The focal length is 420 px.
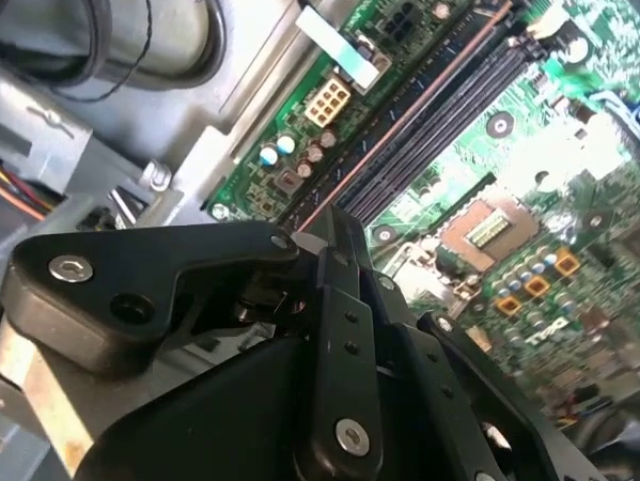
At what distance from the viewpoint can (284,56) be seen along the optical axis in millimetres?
186

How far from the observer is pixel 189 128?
20.9 centimetres

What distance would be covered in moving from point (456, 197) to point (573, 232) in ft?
0.216

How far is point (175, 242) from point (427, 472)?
0.212ft

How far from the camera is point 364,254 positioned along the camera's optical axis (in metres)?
0.135

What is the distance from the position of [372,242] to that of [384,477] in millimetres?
163

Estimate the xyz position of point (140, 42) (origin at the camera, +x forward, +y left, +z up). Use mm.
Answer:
(189, 81, 89)

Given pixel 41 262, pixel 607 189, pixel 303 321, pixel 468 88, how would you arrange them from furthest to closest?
pixel 607 189, pixel 468 88, pixel 303 321, pixel 41 262

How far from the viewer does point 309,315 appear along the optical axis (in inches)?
3.75

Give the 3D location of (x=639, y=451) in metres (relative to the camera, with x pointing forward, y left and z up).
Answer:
(0.191, -0.147, -0.097)

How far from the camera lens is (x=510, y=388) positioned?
0.100m

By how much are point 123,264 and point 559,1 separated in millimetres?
182

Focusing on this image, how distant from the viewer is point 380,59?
0.555ft

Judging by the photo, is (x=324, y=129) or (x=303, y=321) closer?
(x=303, y=321)

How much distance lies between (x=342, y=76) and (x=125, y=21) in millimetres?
99

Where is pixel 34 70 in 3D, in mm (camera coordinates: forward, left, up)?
(167, 113, 68)

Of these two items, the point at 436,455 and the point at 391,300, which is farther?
the point at 391,300

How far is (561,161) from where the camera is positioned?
0.641 ft

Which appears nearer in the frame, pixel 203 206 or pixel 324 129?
pixel 324 129

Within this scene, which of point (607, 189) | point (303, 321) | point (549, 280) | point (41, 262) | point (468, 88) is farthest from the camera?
point (549, 280)

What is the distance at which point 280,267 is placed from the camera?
0.108 m

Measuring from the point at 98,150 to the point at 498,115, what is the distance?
0.603ft

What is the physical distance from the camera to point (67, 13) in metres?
0.182
